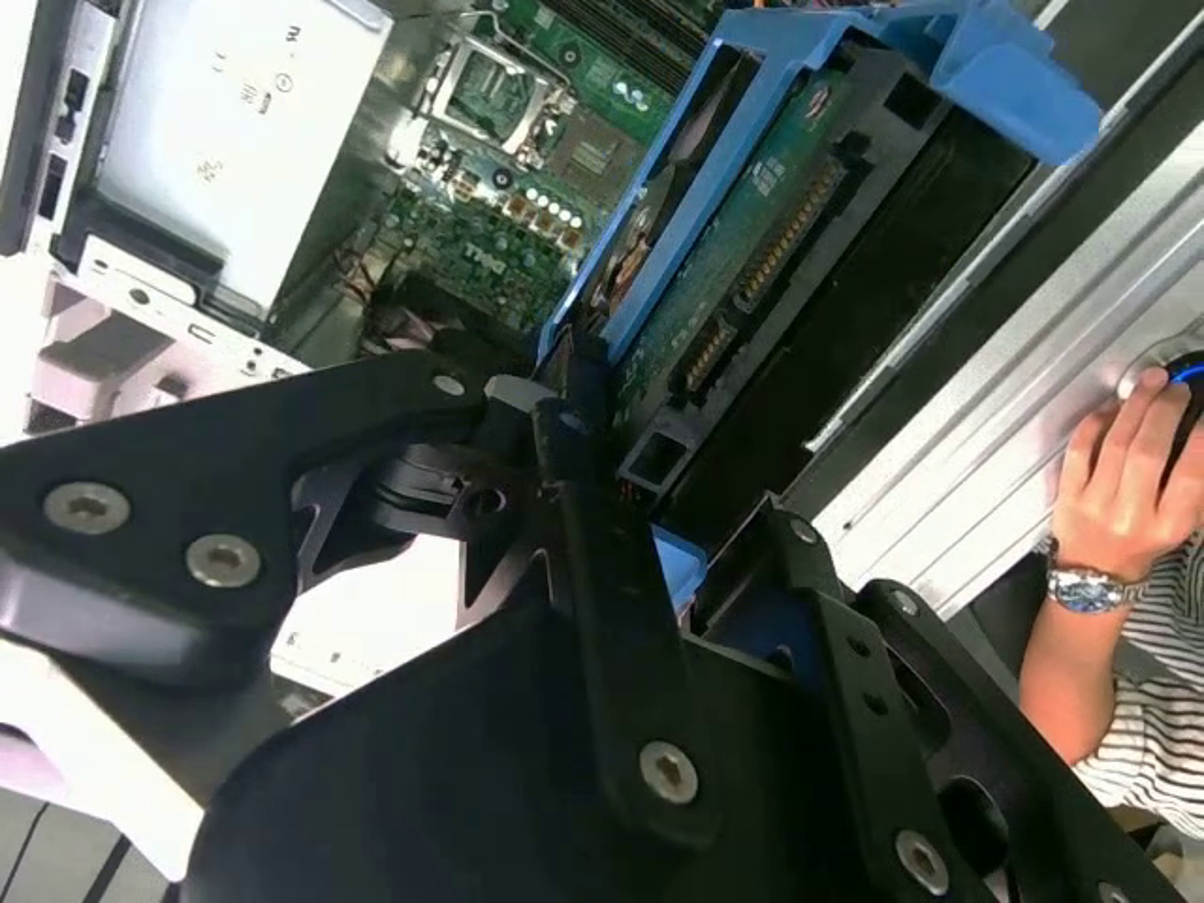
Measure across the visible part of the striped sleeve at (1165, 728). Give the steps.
Real size: about 11.9 cm
Endpoints: (1137, 806), (1183, 683)
Size in pixels = sqrt((1183 - 1137)^2 + (806 - 683)^2) = 131 px
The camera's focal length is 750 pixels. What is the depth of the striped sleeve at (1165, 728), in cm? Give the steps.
Distance = focal length * real size / size in pixels = 750 * 11.9 / 131 = 68.1 cm
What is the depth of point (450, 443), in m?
0.115
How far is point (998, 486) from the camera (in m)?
0.555
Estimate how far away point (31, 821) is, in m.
1.125
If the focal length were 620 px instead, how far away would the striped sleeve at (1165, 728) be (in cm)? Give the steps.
Distance = focal length * real size / size in pixels = 620 * 11.9 / 131 = 56.3 cm
